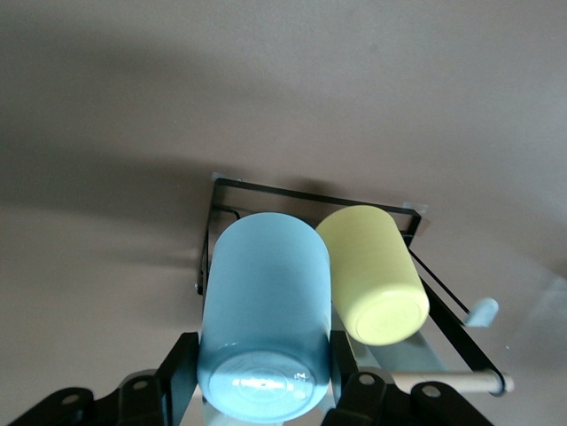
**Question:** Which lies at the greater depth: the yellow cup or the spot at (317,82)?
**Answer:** the spot at (317,82)

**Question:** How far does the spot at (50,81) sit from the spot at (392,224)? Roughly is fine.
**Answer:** about 0.29 m

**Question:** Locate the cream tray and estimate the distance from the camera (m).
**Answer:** not visible

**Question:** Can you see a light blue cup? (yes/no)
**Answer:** yes

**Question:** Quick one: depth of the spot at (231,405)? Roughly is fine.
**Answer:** about 0.14 m

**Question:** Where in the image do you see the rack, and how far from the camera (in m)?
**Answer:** (310,200), 0.36 m

